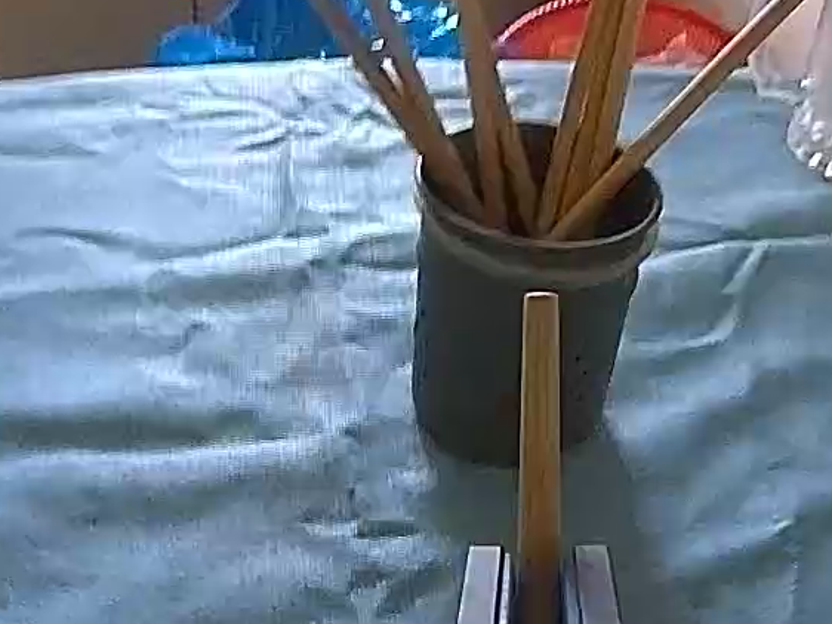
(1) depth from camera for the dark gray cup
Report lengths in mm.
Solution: 283 millimetres
